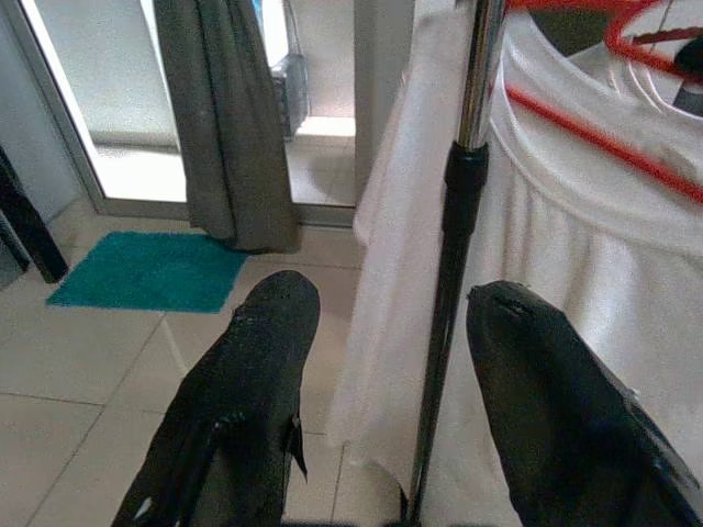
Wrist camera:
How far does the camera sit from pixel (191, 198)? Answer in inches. 47.8
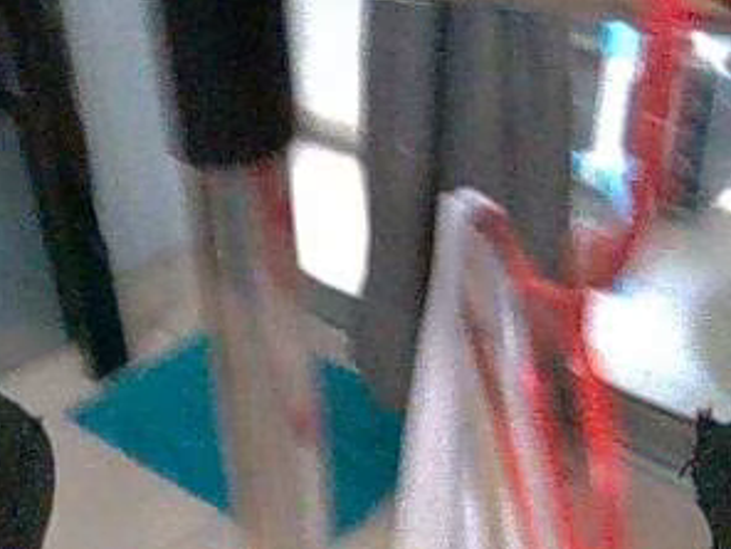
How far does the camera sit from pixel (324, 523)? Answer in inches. 9.4
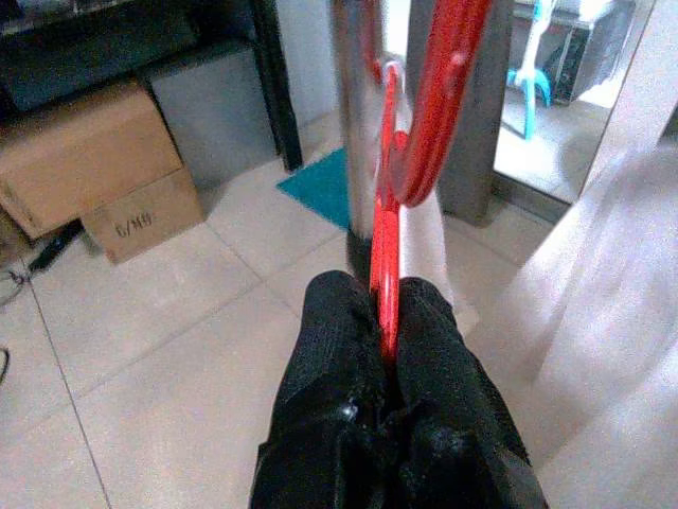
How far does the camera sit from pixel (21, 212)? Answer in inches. 41.4
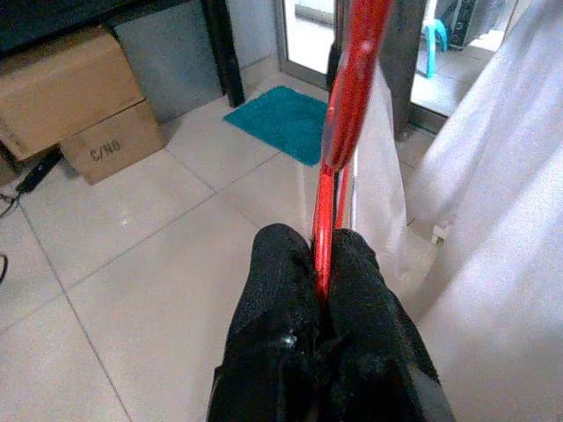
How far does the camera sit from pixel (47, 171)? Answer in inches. 52.8
